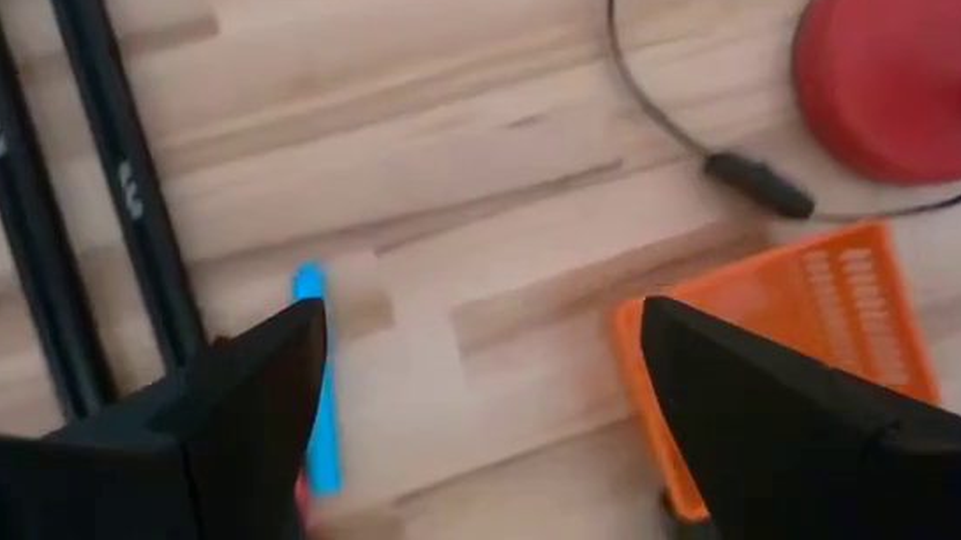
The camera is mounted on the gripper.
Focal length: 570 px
move to the blue marker @ (327, 450) in tool frame (mm): left: 71, down: 162, forward: 150
